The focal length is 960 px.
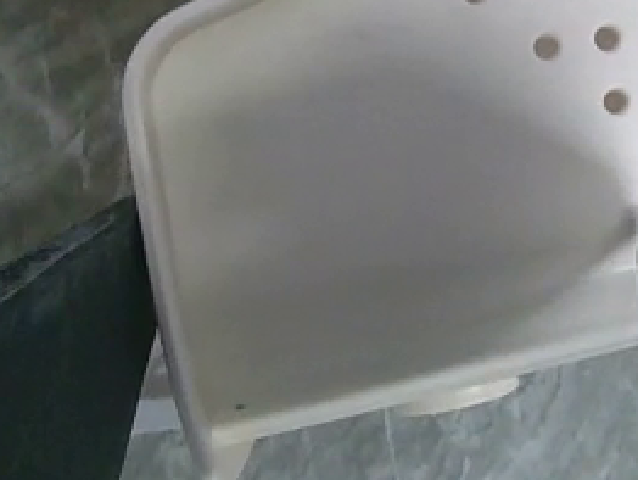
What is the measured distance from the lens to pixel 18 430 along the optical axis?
10.7 cm

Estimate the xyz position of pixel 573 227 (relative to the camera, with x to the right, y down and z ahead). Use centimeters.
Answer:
(4.0, -0.2, 14.6)

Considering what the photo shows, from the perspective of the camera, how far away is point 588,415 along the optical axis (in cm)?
48.6

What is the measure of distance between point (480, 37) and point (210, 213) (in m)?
0.048

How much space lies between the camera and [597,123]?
14.4 centimetres

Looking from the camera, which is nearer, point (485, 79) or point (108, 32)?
point (485, 79)

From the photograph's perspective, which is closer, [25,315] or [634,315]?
[25,315]

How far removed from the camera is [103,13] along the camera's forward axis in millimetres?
359

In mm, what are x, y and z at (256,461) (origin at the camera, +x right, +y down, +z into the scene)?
(-23, 84, 390)

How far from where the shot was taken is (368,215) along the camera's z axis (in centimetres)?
14.3

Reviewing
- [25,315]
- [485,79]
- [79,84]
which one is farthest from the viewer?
[79,84]

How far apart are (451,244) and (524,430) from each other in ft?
1.113

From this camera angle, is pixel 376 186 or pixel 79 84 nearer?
pixel 376 186

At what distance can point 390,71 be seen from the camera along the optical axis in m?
0.141

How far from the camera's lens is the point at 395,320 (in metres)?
0.147

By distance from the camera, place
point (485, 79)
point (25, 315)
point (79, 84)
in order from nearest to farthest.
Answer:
point (25, 315) → point (485, 79) → point (79, 84)

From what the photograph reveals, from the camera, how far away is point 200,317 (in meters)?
0.145

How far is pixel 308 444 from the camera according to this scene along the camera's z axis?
402 mm

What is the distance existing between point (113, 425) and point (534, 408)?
14.24 inches

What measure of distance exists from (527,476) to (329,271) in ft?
1.147

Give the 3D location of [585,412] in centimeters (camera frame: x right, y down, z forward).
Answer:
(13.6, 8.7, 48.5)

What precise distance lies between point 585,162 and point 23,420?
8.6 centimetres

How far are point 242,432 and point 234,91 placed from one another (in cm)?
5.1
